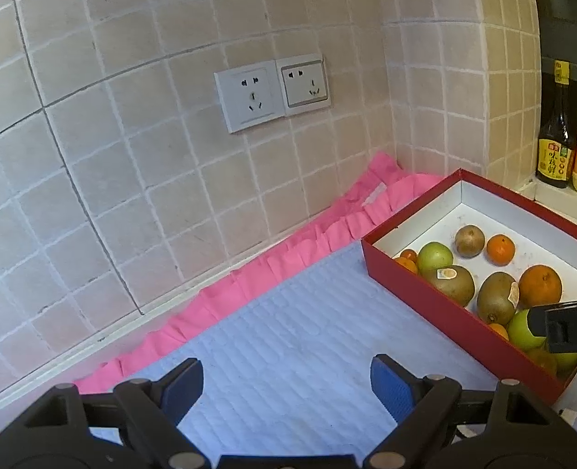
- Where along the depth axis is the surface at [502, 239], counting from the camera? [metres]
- Looks like 0.389 metres.
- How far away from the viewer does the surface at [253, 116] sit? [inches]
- Roughly 17.2 inches from the viewpoint.
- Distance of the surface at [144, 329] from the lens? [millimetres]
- Somewhere near 435 millimetres.
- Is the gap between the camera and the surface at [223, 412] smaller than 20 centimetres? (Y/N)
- N
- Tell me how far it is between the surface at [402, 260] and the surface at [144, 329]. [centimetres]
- About 36.2 centimetres.
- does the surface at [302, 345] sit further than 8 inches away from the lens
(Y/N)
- Y
